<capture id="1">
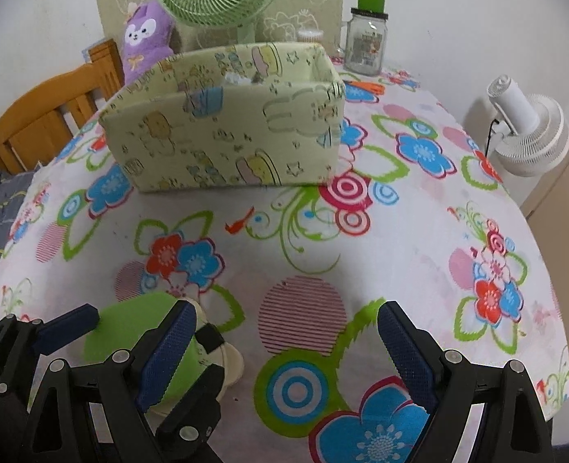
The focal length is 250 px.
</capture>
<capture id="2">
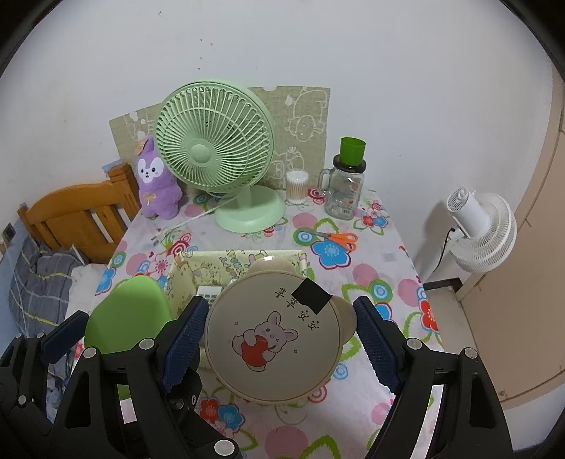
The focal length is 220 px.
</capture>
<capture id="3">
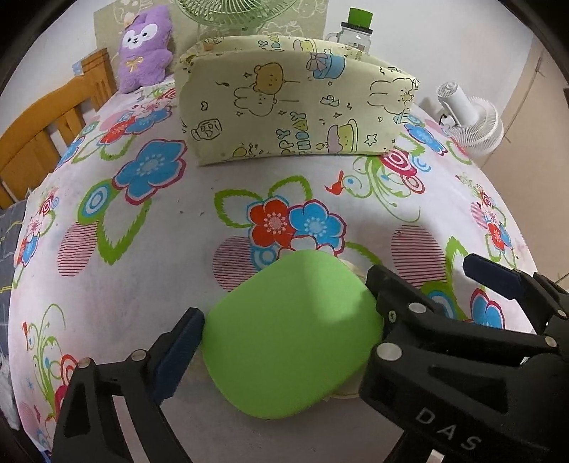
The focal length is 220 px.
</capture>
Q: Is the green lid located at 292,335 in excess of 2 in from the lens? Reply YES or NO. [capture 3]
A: YES
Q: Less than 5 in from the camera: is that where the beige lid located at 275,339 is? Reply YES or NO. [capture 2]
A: YES
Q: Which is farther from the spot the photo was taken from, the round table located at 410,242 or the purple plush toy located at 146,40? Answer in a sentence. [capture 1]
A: That would be the purple plush toy.
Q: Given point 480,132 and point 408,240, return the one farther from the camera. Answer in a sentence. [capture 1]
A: Point 480,132 is more distant.
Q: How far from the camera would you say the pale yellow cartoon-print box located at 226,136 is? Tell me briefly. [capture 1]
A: 6.8 in.
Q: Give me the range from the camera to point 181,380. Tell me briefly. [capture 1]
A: Roughly 4.7 in from the viewpoint.
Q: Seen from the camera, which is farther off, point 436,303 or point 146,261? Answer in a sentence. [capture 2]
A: My answer is point 436,303.
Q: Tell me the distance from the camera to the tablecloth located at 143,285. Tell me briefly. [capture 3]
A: Around 4.7 in.
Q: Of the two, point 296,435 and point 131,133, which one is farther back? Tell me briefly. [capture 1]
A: Farther: point 131,133
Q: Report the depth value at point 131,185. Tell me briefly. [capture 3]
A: 6.3 in from the camera.
